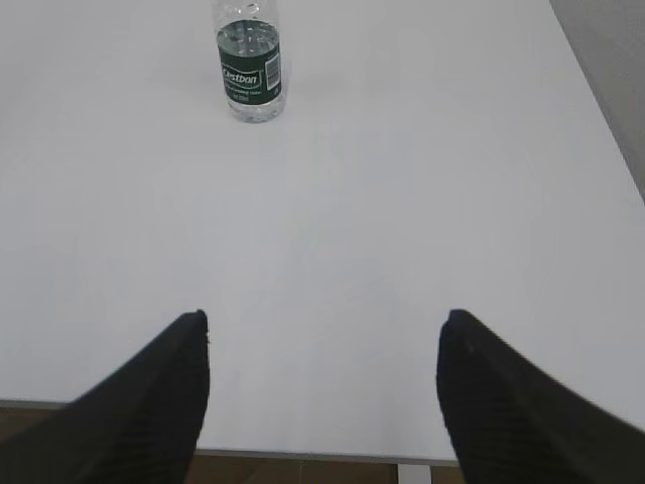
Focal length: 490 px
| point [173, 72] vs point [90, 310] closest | point [90, 310] |
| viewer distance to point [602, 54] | 27.6 inches |
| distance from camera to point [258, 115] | 19.6 inches |
